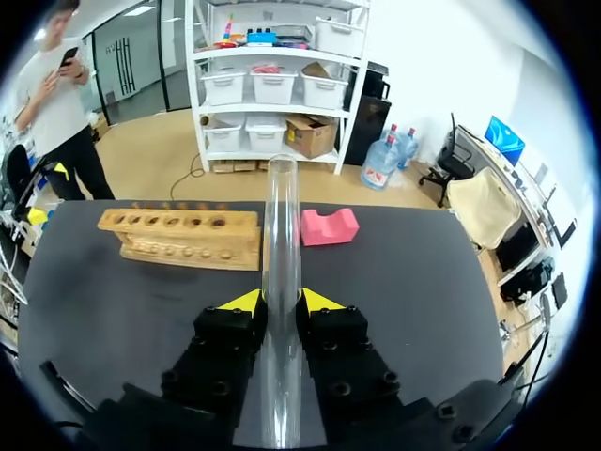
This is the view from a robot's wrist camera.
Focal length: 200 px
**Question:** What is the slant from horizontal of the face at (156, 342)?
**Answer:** 0°

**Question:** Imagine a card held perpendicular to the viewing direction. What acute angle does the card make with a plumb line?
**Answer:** 51°

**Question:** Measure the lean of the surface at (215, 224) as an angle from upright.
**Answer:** 89°

